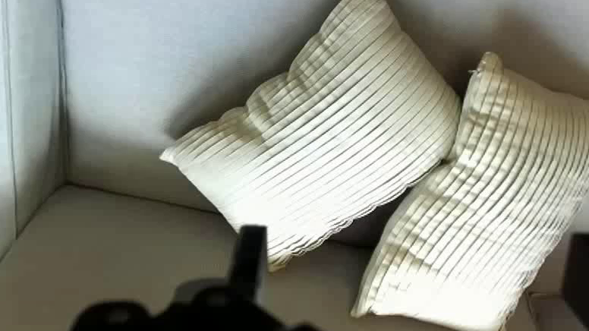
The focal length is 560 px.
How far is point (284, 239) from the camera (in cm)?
88.2
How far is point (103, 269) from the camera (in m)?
0.89
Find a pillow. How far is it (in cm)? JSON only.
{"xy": [339, 133], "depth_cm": 75.9}
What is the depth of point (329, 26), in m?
0.75
